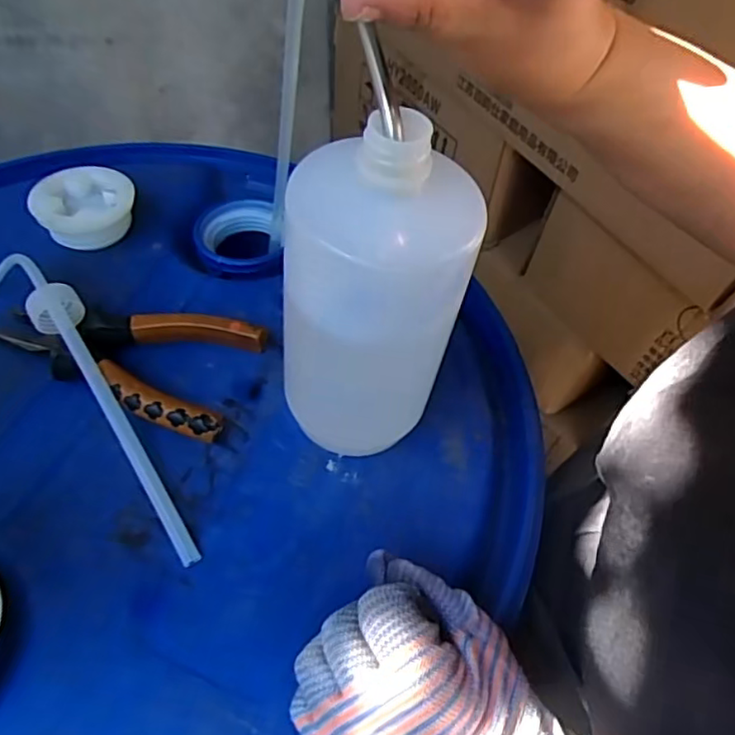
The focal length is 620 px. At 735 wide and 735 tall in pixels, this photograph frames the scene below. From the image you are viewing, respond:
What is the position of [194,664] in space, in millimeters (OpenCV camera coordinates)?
(-87, 150, 312)

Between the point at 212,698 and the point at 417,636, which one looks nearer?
the point at 417,636

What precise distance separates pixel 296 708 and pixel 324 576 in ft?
0.244

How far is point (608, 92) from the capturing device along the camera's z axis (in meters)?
0.260

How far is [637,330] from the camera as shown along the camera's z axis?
3.280ft

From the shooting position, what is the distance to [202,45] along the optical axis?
3.463 ft

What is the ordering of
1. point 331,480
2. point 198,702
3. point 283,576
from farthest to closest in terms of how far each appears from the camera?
point 331,480 → point 283,576 → point 198,702

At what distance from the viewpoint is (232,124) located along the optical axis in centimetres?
118.1

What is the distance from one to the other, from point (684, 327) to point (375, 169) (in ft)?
2.417

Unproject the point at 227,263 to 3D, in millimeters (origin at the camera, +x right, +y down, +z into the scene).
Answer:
(-110, -82, 485)

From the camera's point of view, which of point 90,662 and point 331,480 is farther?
point 331,480

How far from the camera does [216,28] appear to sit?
3.458 ft

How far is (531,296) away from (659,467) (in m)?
0.890

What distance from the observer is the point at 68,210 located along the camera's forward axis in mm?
470

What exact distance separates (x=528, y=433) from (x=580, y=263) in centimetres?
73.1

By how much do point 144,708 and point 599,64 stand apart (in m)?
0.356

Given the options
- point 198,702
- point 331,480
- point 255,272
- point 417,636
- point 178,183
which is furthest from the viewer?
point 178,183

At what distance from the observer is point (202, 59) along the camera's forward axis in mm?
1069

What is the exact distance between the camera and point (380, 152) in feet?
0.785

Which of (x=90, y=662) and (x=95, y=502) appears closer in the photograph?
(x=90, y=662)

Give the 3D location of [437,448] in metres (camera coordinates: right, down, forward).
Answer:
(0.045, 0.052, 0.398)

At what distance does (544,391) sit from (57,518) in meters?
0.940

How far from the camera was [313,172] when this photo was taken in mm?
266
